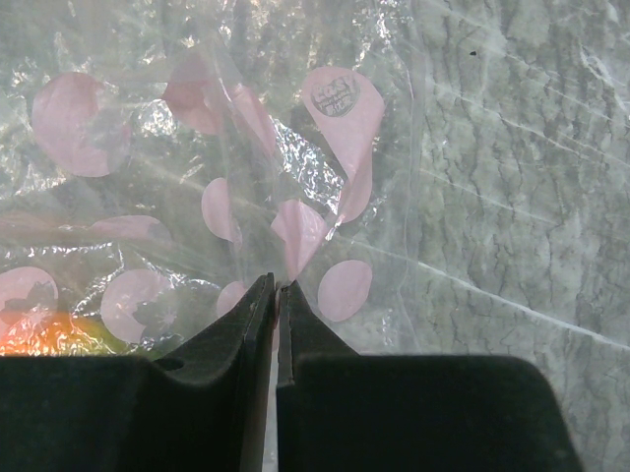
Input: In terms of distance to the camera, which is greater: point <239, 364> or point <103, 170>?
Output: point <103, 170>
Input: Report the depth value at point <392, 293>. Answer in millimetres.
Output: 201 millimetres
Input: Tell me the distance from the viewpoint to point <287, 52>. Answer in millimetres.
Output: 172 millimetres
